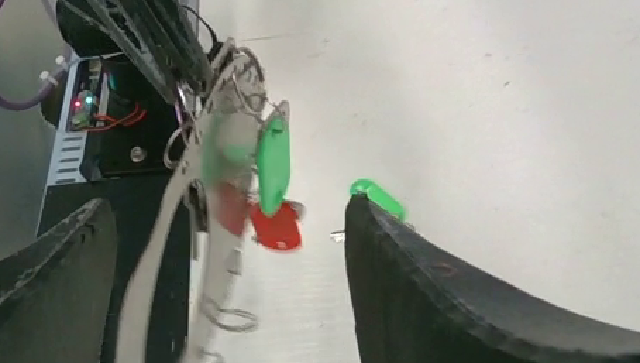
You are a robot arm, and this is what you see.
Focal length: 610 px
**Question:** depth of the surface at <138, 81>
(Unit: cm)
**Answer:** Roughly 53.6 centimeters from the viewpoint.

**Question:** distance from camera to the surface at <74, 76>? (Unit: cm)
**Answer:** 56.1 centimeters, roughly.

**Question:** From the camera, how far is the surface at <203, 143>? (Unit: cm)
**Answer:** That's 17.9 centimeters.

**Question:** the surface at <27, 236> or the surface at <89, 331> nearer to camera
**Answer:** I'd say the surface at <89, 331>.

